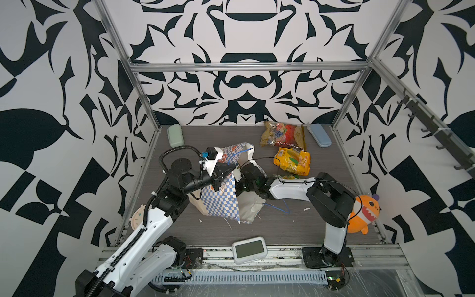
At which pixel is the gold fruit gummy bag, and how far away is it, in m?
(281, 134), 1.111 m
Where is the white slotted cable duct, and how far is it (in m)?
(229, 277), 0.717 m
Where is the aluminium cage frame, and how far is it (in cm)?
(379, 271), 73.7 cm
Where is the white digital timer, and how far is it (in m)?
(244, 251), 0.735 m
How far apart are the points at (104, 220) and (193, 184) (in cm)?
50.7
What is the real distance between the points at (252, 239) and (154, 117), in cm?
93.6
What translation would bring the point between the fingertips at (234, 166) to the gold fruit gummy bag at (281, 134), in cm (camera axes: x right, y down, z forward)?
26.6, -13.7, 43.7
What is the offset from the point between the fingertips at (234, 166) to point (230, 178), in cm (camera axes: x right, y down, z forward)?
-1.7, 4.3, -0.8
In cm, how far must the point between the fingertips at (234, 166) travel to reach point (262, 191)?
14.5
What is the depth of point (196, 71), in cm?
99.4
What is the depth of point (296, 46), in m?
0.894
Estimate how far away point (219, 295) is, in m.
0.683
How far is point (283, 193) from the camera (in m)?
0.633
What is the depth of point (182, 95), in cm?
111.9
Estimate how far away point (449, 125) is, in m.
0.598
